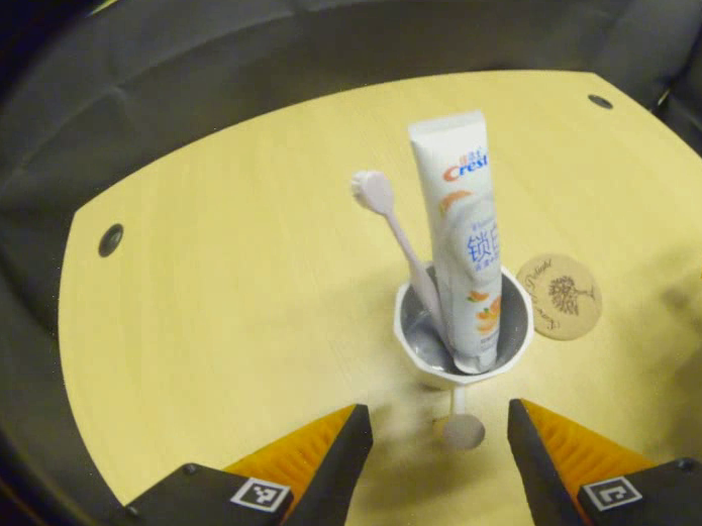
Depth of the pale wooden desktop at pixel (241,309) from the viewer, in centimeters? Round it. Approximately 30 centimeters.
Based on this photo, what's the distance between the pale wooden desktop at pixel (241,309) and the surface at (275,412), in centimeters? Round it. 11 centimeters or so.
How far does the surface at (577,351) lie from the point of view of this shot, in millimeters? The surface at (577,351) sits about 224 millimeters away.
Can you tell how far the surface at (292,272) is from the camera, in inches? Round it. About 12 inches.
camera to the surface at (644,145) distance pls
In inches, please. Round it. 13 inches or so.
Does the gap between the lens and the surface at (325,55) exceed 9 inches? Yes.
